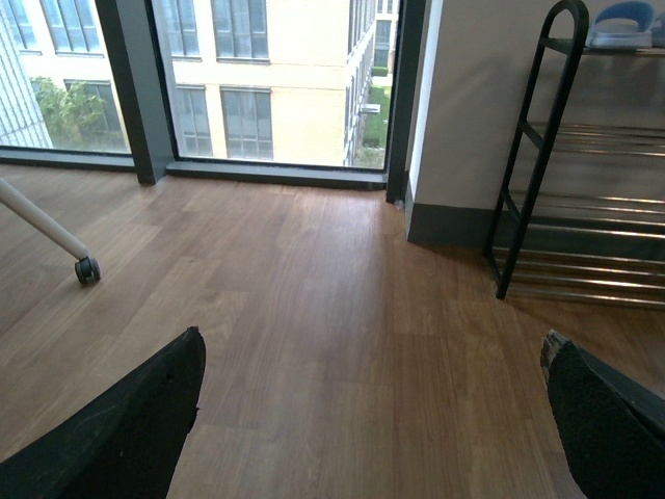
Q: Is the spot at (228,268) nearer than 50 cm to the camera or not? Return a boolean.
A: false
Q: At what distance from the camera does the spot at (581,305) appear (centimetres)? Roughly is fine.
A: 89 cm
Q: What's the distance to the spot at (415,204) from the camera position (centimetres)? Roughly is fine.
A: 111 cm
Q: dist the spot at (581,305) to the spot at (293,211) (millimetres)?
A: 809 mm
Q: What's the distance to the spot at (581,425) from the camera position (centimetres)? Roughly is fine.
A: 8 cm
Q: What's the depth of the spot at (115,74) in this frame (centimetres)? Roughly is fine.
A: 132 cm
